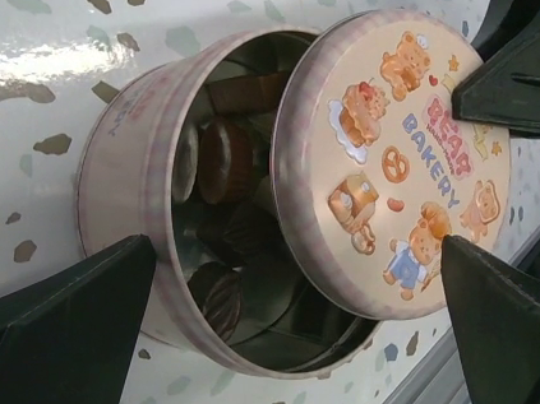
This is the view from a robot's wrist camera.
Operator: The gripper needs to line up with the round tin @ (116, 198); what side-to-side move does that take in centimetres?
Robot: left by 5.8 centimeters
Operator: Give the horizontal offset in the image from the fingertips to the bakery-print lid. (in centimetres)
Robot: right by 3.7 centimeters
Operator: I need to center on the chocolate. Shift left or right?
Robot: left
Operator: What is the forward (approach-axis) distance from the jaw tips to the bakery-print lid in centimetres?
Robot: 4.3 centimeters
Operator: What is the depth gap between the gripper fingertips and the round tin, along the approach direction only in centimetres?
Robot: 1.9 centimeters
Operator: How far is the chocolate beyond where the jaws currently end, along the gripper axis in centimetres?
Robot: 5.6 centimeters
